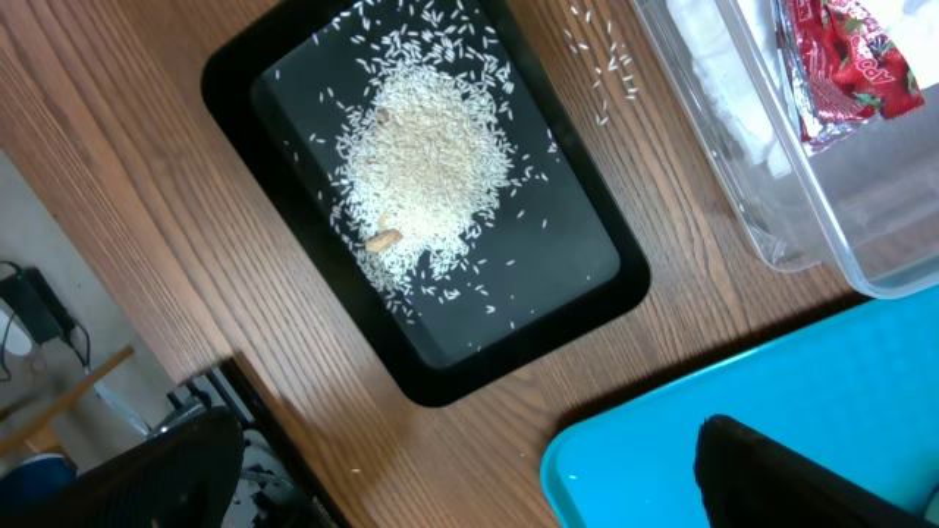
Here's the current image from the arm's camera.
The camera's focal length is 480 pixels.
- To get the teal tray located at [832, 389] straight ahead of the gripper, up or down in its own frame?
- down
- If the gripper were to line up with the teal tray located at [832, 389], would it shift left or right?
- right
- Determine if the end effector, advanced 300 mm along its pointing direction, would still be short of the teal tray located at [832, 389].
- no
